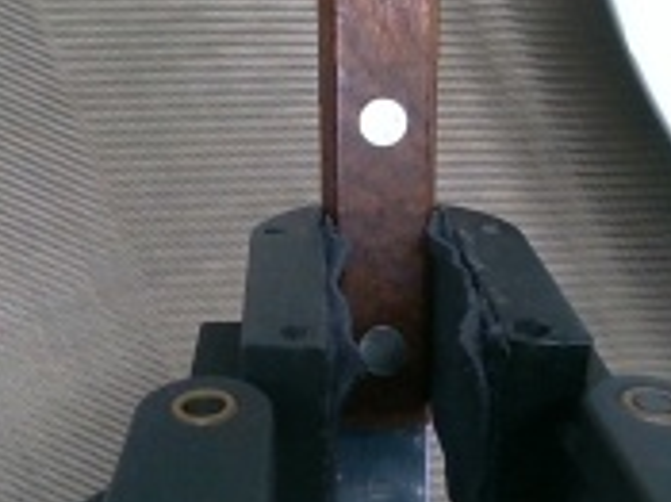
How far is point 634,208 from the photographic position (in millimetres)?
172

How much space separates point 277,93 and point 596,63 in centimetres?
6.7

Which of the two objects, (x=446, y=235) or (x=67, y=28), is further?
(x=67, y=28)

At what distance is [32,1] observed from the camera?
16.2 centimetres

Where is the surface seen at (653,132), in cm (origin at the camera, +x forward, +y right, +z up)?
(17.5, 6.5, 2.4)

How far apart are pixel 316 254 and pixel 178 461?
0.033 meters

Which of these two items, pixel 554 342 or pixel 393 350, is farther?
pixel 393 350

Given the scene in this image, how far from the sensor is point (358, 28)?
0.309 feet

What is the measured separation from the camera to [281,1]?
0.554ft

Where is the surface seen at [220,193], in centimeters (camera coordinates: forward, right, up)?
(16.2, -2.3, 1.1)

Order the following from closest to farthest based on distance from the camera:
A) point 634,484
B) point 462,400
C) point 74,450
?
point 634,484 < point 462,400 < point 74,450

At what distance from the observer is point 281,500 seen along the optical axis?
3.03 inches

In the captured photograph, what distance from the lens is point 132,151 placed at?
0.527 ft

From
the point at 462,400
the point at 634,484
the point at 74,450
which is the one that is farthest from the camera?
the point at 74,450

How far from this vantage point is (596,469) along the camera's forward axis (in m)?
0.071

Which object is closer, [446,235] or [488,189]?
[446,235]

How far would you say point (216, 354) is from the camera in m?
0.089

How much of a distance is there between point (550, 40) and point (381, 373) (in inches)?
4.09

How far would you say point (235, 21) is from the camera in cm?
16.7

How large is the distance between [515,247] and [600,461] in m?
0.029

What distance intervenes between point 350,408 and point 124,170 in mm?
83

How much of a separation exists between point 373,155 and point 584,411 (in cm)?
3.8

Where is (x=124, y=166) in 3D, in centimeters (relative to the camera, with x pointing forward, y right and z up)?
(16.0, -4.1, 1.6)
